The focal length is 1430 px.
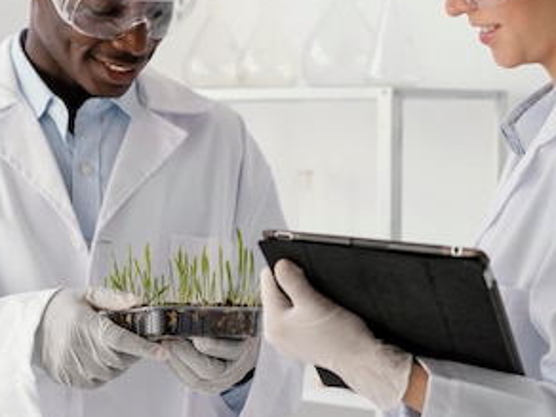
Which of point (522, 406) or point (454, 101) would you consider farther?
point (454, 101)

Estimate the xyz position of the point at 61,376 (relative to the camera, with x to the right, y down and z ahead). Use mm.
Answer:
(-227, 176, 1508)

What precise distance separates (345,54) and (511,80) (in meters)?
0.28

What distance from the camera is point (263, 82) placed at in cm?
254

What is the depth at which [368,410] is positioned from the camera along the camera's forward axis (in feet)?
8.42

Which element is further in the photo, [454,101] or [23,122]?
[454,101]

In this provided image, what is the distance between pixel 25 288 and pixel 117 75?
10.5 inches

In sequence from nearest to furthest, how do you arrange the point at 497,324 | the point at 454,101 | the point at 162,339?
the point at 497,324, the point at 162,339, the point at 454,101

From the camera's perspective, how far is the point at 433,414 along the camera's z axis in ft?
3.63

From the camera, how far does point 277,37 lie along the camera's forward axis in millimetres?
2558

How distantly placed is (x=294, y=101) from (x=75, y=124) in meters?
0.97

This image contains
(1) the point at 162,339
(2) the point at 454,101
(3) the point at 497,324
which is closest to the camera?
(3) the point at 497,324

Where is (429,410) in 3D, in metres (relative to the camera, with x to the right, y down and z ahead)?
(0.12, 0.16, 1.11)

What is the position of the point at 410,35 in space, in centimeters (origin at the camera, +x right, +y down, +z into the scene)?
(23, -30, 244)

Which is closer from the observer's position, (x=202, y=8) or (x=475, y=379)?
(x=475, y=379)

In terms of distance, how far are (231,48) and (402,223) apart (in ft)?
1.45

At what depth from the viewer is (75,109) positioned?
68.8 inches

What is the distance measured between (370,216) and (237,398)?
3.12 ft

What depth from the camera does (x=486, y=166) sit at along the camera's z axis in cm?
245

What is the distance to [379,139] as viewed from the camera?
2283mm

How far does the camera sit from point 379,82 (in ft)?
7.82

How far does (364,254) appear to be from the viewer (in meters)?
1.08

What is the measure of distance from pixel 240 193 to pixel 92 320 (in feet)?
1.35
